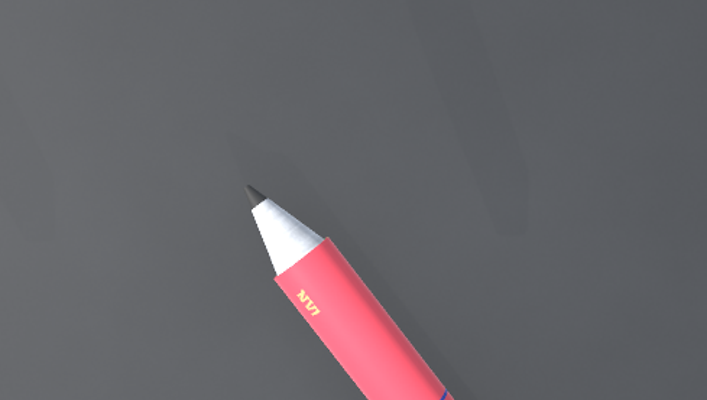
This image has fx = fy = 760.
1. Give me the depth of the marker located at (406, 392).
Options: 9 cm | 17 cm
17 cm
2. Estimate how far from the lens the spot at (164, 140) is.
Options: 19 cm | 27 cm
19 cm
3. I want to know how far the spot at (651, 211) is from the camera.
Options: 18 cm | 32 cm
18 cm
4. camera to the spot at (165, 250) distance pls
Options: 10 cm | 7 cm | 13 cm | 19 cm
19 cm
5. How far is the spot at (191, 257) from me, looking through this camera?
Options: 33 cm | 19 cm
19 cm
6. depth of the spot at (453, 311)
Options: 30 cm | 19 cm | 11 cm
19 cm
